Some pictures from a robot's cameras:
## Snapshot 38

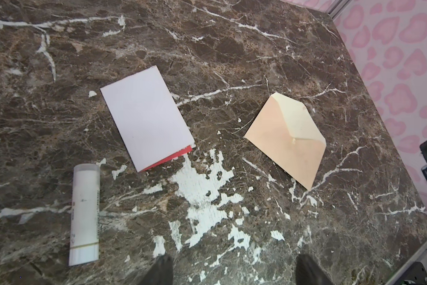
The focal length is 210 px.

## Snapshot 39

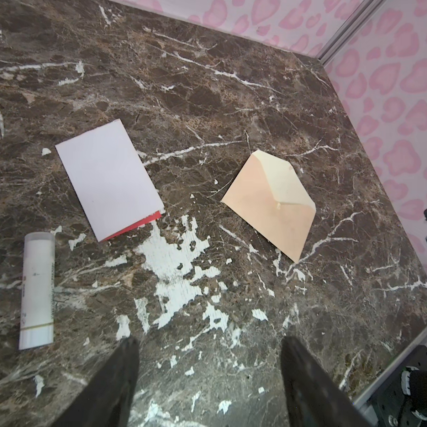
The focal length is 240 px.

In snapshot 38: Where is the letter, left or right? left
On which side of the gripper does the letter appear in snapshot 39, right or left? left
